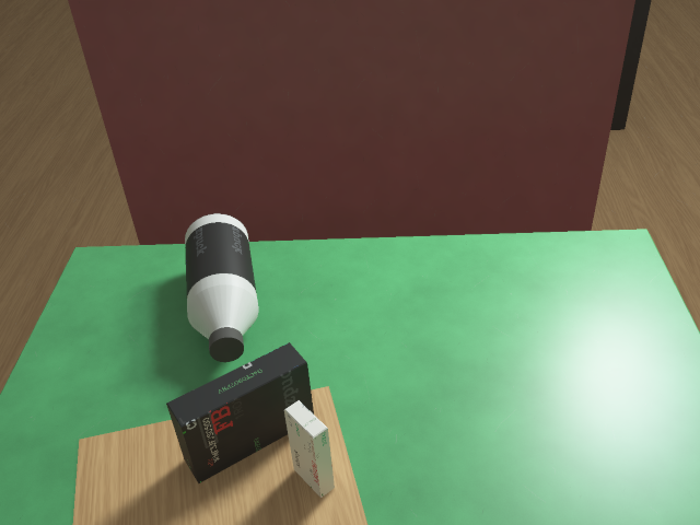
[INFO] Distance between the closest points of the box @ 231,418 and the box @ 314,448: 1.2 in
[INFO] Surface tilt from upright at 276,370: 89°
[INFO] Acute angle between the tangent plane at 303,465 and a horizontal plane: 90°
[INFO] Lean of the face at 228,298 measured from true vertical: 55°
